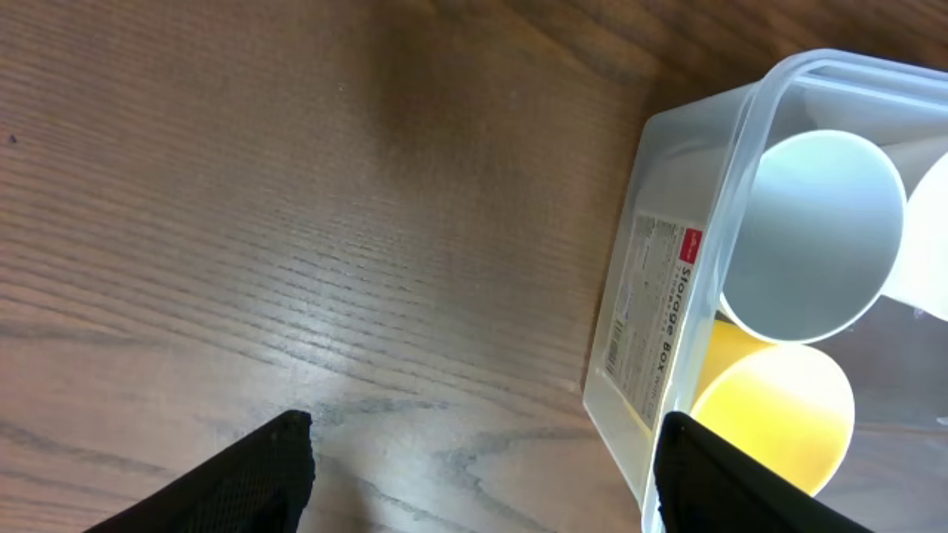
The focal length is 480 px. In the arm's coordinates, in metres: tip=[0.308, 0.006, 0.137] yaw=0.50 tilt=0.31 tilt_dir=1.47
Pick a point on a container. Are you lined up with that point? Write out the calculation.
Container: pixel (831, 89)
Spot straight below the gripper: (422, 274)
Offset right in the picture: about 0.126 m
Offset up in the picture: about 0.080 m
Picture right, in the arm's axes = (cos(yaw), sin(yaw)) = (cos(0.50), sin(0.50)) = (0.878, 0.479)
Picture up, in the arm's axes = (-sin(yaw), cos(yaw)) = (-0.479, 0.878)
Move = offset right * picture right + offset up * picture up = 0.126 * (0.878, 0.479) + 0.080 * (-0.479, 0.878) = (0.072, 0.131) m
New position = tip + move = (0.308, 0.006) + (0.072, 0.131) = (0.380, 0.137) m
Length of the move = sqrt(0.072^2 + 0.131^2) = 0.149 m
Lined up (within 0.02 m)? 0.149 >= 0.02, so no
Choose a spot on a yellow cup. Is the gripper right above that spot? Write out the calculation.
Yellow cup: pixel (775, 401)
Spot straight below the gripper: (422, 274)
Offset right in the picture: about 0.140 m
Offset up in the picture: about -0.041 m
Picture right, in the arm's axes = (cos(yaw), sin(yaw)) = (cos(0.50), sin(0.50)) = (0.878, 0.479)
Picture up, in the arm's axes = (-sin(yaw), cos(yaw)) = (-0.479, 0.878)
Move = offset right * picture right + offset up * picture up = 0.140 * (0.878, 0.479) + (-0.041) * (-0.479, 0.878) = (0.143, 0.031) m
New position = tip + move = (0.308, 0.006) + (0.143, 0.031) = (0.451, 0.037) m
Length of the move = sqrt(0.143^2 + 0.031^2) = 0.146 m
Lined up (within 0.02 m)? 0.146 >= 0.02, so no
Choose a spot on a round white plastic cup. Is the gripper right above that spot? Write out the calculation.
Round white plastic cup: pixel (815, 256)
Spot straight below the gripper: (422, 274)
Offset right in the picture: about 0.160 m
Offset up in the picture: about 0.018 m
Picture right, in the arm's axes = (cos(yaw), sin(yaw)) = (cos(0.50), sin(0.50)) = (0.878, 0.479)
Picture up, in the arm's axes = (-sin(yaw), cos(yaw)) = (-0.479, 0.878)
Move = offset right * picture right + offset up * picture up = 0.160 * (0.878, 0.479) + 0.018 * (-0.479, 0.878) = (0.132, 0.092) m
New position = tip + move = (0.308, 0.006) + (0.132, 0.092) = (0.440, 0.098) m
Length of the move = sqrt(0.132^2 + 0.092^2) = 0.161 m
Lined up (within 0.02 m)? 0.161 >= 0.02, so no
